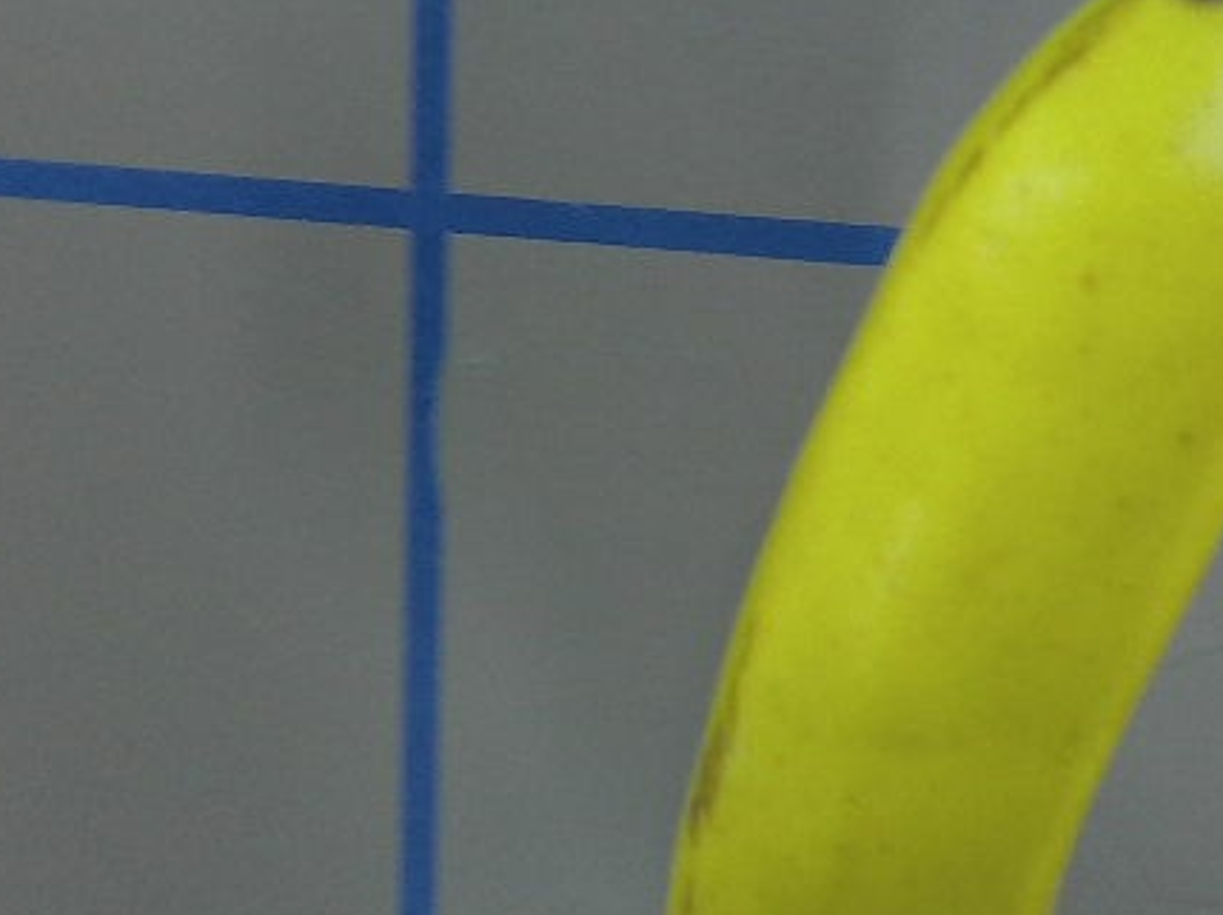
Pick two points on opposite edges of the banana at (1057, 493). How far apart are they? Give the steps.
True size ~ 3.5 cm
Edges: (825, 399), (1210, 556)
Size in the image = sqrt((1210 - 825)**2 + (556 - 399)**2) = 416 px
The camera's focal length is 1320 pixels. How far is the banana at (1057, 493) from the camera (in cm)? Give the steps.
Depth = focal length * true size / size in the image = 1320 * 3.5 / 416 = 11.1 cm
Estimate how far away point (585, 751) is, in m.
0.352
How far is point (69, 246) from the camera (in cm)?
34.7
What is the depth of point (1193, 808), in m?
0.338
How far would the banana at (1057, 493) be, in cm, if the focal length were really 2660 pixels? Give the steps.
Depth = focal length * true size / size in the image = 2660 * 3.5 / 416 = 22.4 cm
